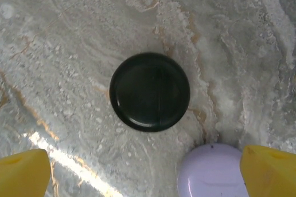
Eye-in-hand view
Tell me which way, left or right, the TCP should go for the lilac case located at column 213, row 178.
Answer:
Right!
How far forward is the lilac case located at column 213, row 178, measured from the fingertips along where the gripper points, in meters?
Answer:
0.022 meters forward.
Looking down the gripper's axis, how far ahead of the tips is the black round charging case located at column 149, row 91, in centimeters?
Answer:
Looks like 4.4 centimeters.
